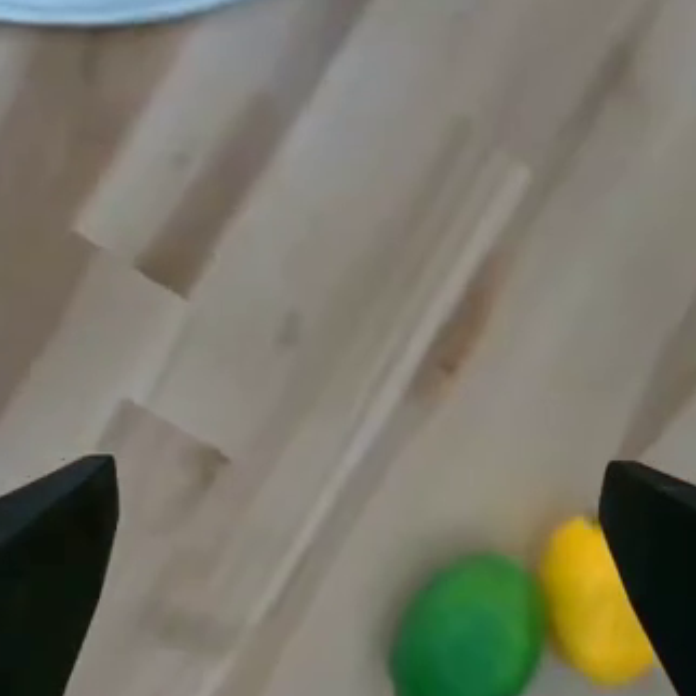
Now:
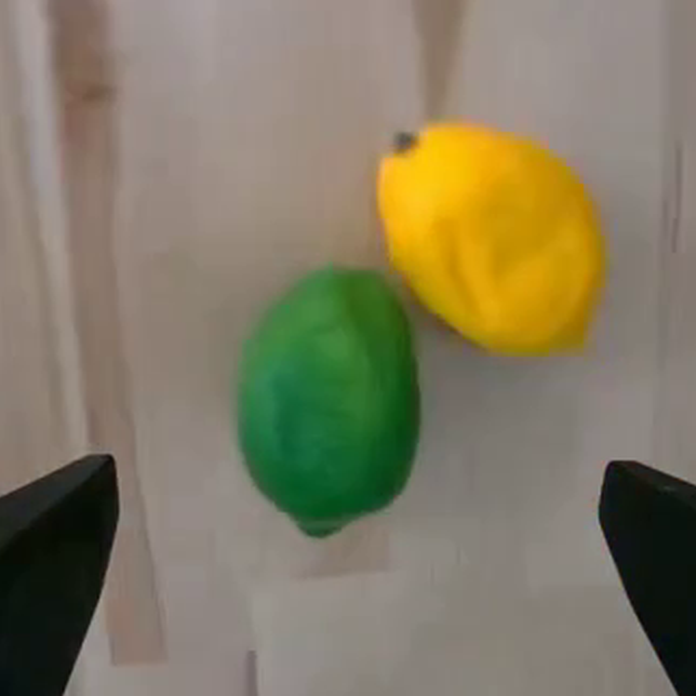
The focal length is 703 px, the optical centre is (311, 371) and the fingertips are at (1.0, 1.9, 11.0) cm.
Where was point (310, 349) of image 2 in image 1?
[501, 622]
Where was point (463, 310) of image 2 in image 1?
[579, 643]
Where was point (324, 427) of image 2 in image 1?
[473, 669]
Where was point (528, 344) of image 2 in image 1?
[600, 684]
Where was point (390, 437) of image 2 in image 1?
[502, 695]
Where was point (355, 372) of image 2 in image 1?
[514, 646]
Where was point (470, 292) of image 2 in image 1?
[591, 638]
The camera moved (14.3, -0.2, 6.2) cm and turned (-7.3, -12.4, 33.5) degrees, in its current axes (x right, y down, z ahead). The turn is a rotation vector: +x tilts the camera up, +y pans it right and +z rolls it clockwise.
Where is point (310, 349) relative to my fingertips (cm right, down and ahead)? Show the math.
Same point in image 1: (501, 622)
Lens distortion: small
With the camera's turn undone = (501, 622) rotated by (7.3, 12.4, -33.5) degrees = (755, 349)
Parallax in x = 755 − 310 = 445 px
Pixels from centre = 755 − 311 = 444 px
Depth = (focal length × move right − pixels from centre × move ahead) ÷ parallax = (703 × 14.3 − 444 × 6.2) ÷ 445 = (10052.9 − 2752.8) ÷ 445 = 7300.1 ÷ 445 = 16.4 cm
Right of the camera = (x − centre x) × depth ÷ focal length = (310 − 311) × 16.4 ÷ 703 = 0.0 cm
Down from the camera = (y − centre y) × depth ÷ focal length = (349 − 371) × 16.4 ÷ 703 = -0.5 cm
From the fingertips = (right, down, depth) − fingertips = (0.0, -0.5, 16.4) − (1.0, 1.9, 11.0) = (-1.0, -2.4, 5.4) cm
Between the fingers? no
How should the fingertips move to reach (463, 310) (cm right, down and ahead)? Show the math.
Same point in image 1: (579, 643)
Lens distortion: small
With the camera's turn undone = (579, 643) rotated by (7.3, 12.4, -33.5) degrees = (851, 322)
Parallax in x = 851 − 463 = 388 px
Pixels from centre = 851 − 311 = 540 px
Depth = (focal length × move right − pixels from centre × move ahead) ÷ parallax = (703 × 14.3 − 540 × 6.2) ÷ 388 = (10052.9 − 3348) ÷ 388 = 6704.9 ÷ 388 = 17.3 cm
Right of the camera = (x − centre x) × depth ÷ focal length = (463 − 311) × 17.3 ÷ 703 = 3.7 cm
Down from the camera = (y − centre y) × depth ÷ focal length = (310 − 371) × 17.3 ÷ 703 = -1.5 cm
From the fingertips = (right, down, depth) − fingertips = (3.7, -1.5, 17.3) − (1.0, 1.9, 11.0) = (2.7, -3.4, 6.3) cm
Between the fingers? no
